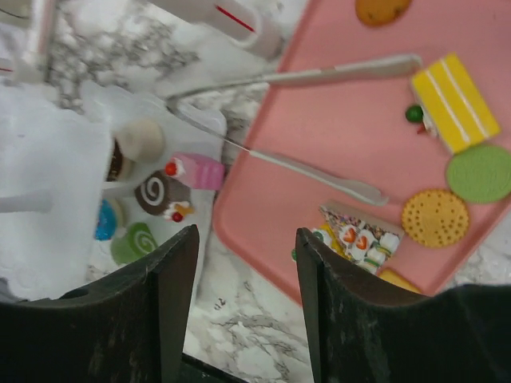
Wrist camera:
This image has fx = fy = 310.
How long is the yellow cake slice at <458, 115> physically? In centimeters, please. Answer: Probably 6.3 centimeters.
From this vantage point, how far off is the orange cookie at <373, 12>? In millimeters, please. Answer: Estimated at 254 millimeters.
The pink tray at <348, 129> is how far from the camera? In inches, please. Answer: 11.0 inches, roughly.
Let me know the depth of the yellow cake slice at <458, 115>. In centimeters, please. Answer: 21.8 centimeters or so.
